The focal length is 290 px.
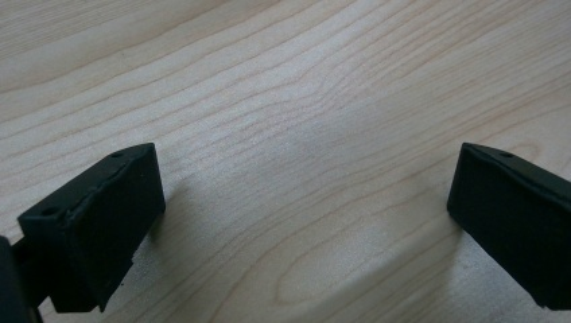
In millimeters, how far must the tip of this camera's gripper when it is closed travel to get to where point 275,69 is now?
45

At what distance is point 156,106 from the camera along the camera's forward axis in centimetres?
10.7

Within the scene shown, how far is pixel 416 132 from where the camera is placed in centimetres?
10.4

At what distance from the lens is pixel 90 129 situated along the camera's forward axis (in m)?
0.103

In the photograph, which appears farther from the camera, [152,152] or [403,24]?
[403,24]

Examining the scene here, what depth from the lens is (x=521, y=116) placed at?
0.352 feet

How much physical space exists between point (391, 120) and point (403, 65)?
27 millimetres

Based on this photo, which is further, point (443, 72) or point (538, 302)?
point (443, 72)

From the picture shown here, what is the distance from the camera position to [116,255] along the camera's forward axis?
62 mm

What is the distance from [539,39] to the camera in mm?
122

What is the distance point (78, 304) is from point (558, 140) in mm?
150

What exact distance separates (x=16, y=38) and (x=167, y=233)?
0.353 ft

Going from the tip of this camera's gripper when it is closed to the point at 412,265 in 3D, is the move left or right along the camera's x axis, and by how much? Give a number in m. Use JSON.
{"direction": "right", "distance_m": 0.028}

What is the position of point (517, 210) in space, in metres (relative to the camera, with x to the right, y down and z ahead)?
(0.051, 0.011, 0.064)

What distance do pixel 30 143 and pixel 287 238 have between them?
0.095 metres

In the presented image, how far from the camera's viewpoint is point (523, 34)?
0.405 ft

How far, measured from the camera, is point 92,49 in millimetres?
117

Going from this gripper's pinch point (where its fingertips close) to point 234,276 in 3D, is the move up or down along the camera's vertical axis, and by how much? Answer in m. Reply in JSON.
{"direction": "down", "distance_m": 0.027}

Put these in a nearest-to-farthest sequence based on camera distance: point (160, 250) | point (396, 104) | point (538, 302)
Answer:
1. point (538, 302)
2. point (160, 250)
3. point (396, 104)

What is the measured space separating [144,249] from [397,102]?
10.0 centimetres

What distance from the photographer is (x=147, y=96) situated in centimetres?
10.9

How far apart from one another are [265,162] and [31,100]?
9.1 centimetres

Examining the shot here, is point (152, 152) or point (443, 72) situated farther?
point (443, 72)

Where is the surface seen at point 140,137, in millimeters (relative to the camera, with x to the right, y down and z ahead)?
(-50, -8, 102)

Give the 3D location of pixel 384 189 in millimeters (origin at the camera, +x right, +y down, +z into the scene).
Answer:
(33, 9, 96)

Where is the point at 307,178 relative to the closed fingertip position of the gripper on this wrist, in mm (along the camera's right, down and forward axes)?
(-3, -1, -15)

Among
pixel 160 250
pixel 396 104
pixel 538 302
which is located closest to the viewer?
pixel 538 302
